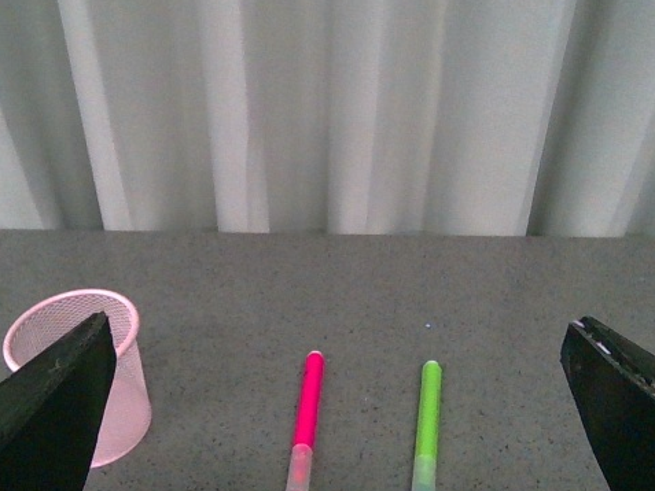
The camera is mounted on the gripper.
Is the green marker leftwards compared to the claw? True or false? false
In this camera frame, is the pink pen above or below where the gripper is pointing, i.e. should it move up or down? down
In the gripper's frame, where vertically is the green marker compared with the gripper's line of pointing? 10.6 inches down
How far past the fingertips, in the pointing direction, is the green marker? about 9.6 inches
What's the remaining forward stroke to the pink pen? about 8.5 inches
